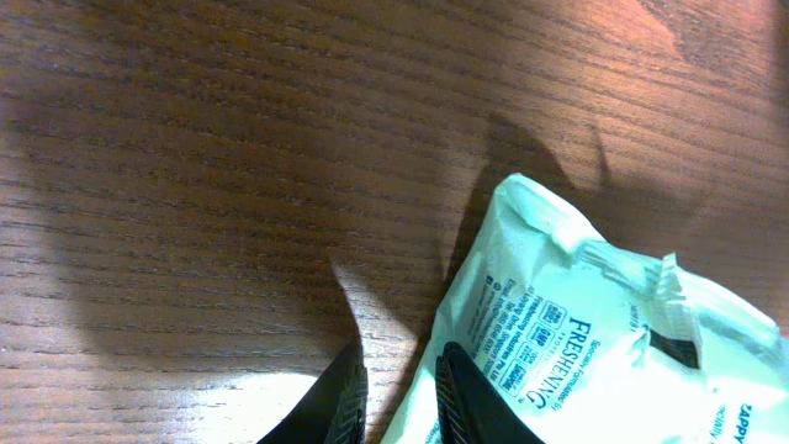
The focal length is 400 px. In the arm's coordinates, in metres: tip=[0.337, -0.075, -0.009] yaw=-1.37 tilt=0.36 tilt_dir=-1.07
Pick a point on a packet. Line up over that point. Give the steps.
Packet: at (625, 353)
Going straight down, the gripper lands at: (388, 354)
Offset right in the image ≈ 0.041 m
Offset up in the image ≈ 0.012 m
Image right, in the arm's axes = (cos(yaw), sin(yaw)) = (cos(-1.37), sin(-1.37)) = (0.199, -0.980)
Image up, in the arm's axes = (-sin(yaw), cos(yaw)) = (0.980, 0.199)
Move = offset right · image right + offset up · image up = 0.041 · (0.199, -0.980) + 0.012 · (0.980, 0.199) = (0.020, -0.038) m
Target = tip + move = (0.337, -0.075) + (0.020, -0.038) = (0.357, -0.113) m
Distance to move = √(0.020² + (-0.038)²) = 0.043 m
Lined up before the move (within 0.02 m)? 0.043 ≥ 0.02, so no
